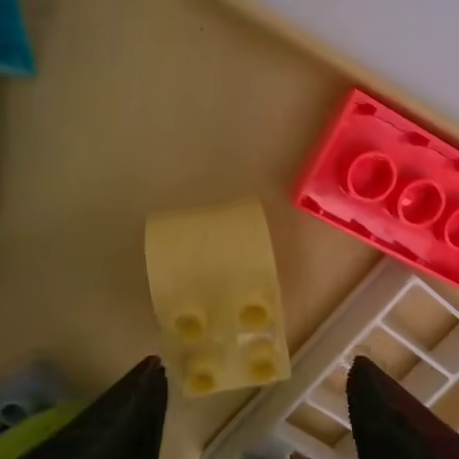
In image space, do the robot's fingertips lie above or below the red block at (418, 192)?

The robot's fingertips appear below the red block at (418, 192) in the image.

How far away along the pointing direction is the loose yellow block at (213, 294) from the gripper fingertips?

Approximately 1.2 centimeters.

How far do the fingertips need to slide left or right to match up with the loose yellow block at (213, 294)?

Around 1.1 centimeters to the left.

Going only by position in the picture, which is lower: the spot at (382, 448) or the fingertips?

The spot at (382, 448) is lower in the picture.

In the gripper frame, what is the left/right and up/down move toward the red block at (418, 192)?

It's 4.5 centimeters to the right and 3.8 centimeters up in the gripper's frame.

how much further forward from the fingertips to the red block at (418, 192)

That'd be 3.0 centimeters.

